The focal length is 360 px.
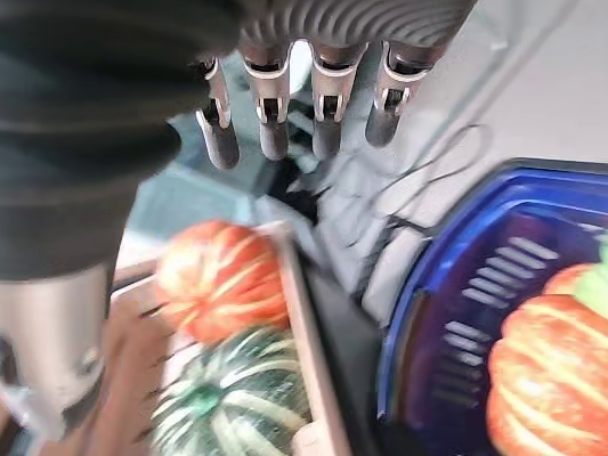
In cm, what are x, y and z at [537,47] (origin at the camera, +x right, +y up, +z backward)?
(56.2, 43.3, -88.7)

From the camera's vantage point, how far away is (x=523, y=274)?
41.6 cm

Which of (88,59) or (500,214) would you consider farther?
(500,214)

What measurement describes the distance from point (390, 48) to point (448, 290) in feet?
1.228

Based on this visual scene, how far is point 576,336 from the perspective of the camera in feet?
0.916

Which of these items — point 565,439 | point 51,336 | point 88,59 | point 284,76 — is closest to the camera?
point 88,59

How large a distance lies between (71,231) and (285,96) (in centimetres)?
10.6

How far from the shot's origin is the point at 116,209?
0.069 metres

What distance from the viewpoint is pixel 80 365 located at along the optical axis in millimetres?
98

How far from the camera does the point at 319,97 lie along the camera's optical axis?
0.517 feet

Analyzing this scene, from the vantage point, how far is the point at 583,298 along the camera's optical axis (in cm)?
28.7

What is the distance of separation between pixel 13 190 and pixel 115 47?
27mm

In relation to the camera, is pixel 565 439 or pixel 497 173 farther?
pixel 497 173

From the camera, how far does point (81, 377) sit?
3.99 inches

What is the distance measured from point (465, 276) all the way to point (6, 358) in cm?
43.6

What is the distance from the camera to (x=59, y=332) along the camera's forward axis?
3.34 inches

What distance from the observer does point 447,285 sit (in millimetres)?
431

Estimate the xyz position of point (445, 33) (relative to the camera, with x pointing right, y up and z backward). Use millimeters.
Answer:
(33, 46, -87)

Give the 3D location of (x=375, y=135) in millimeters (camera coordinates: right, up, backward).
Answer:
(34, 44, -174)

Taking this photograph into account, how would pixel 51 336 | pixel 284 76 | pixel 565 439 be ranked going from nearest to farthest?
pixel 51 336 → pixel 284 76 → pixel 565 439

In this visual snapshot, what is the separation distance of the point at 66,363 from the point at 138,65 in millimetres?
81

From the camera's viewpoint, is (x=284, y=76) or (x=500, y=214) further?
(x=500, y=214)

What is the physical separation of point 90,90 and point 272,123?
0.365 ft
